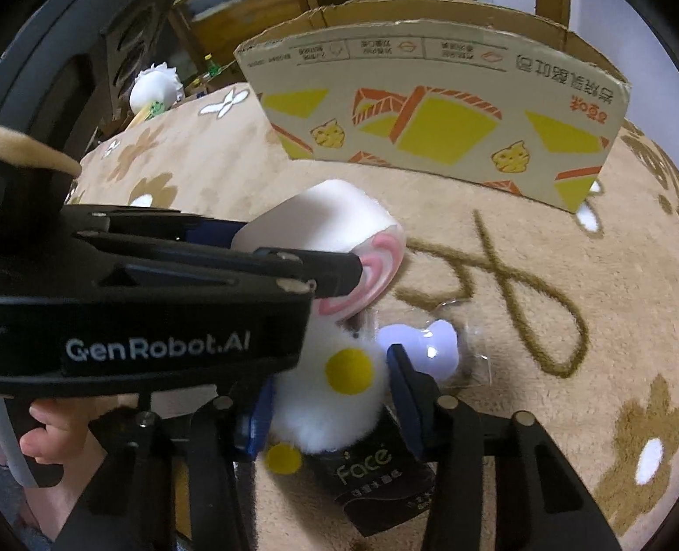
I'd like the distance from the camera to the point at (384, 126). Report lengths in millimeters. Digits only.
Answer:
152
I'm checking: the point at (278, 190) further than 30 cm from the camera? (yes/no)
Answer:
no
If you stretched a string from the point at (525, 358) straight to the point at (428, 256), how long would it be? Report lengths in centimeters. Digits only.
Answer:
8.0
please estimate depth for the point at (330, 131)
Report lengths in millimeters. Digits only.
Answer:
172
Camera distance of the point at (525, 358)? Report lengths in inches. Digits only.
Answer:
4.4
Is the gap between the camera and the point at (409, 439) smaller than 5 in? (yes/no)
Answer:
yes
